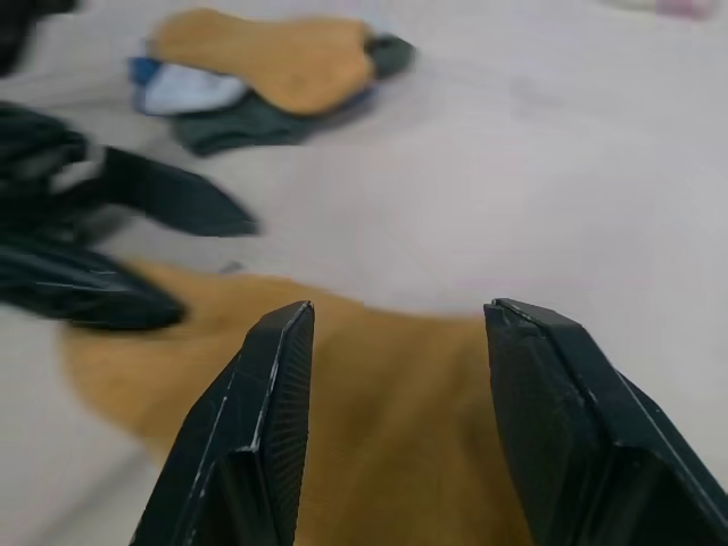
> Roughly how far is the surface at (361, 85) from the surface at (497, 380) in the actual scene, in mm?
My estimate is 197 millimetres.
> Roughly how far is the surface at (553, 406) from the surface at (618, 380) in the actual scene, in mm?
My estimate is 10 millimetres.
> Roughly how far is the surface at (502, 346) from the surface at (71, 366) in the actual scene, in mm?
My estimate is 134 millimetres.
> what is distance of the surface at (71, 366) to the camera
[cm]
Looks like 14.3 centimetres.
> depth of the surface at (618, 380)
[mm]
Approximately 65 millimetres.
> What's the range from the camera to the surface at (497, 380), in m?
I'd say 0.090 metres.
